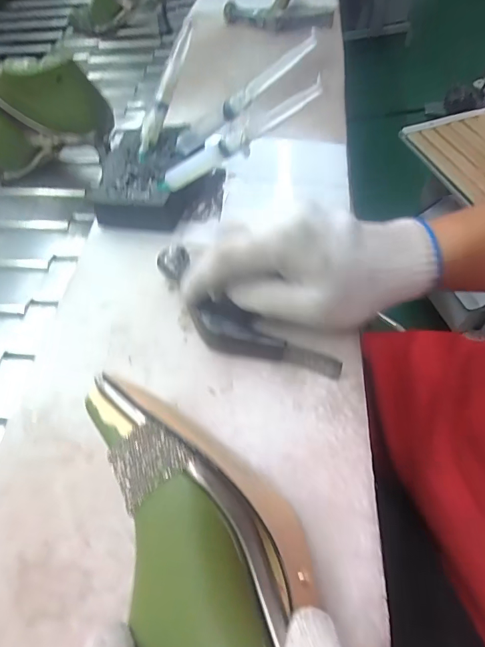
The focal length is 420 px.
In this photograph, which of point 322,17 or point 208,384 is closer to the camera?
point 208,384

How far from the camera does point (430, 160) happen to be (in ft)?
2.80

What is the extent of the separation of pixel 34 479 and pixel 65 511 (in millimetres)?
32

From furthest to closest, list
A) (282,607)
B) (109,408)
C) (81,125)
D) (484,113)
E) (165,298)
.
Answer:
(484,113) > (81,125) > (165,298) > (109,408) > (282,607)

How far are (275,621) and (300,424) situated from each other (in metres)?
0.12

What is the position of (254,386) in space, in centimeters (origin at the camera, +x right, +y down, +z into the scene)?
(0.8, 4.5, 30.2)

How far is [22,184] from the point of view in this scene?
564 mm

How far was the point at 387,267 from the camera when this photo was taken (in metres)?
0.28

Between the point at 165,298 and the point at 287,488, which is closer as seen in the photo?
the point at 287,488

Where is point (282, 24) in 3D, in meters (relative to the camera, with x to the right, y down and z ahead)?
(0.060, -0.451, 0.634)

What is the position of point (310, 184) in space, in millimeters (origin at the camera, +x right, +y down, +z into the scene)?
(69, -143, 431)

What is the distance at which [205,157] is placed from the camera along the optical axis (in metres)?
0.35

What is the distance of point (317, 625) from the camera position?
171 millimetres

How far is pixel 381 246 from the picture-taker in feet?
0.93

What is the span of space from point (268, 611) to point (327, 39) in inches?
28.28

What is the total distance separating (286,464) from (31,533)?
0.525ft

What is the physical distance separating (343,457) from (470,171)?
2.630ft

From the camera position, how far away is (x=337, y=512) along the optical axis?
0.25 metres

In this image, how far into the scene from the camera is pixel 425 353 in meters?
0.46

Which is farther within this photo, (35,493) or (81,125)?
(81,125)

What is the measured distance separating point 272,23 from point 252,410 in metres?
0.62

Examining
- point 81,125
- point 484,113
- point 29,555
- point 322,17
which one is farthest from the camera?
point 484,113

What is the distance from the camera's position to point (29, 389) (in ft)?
1.02
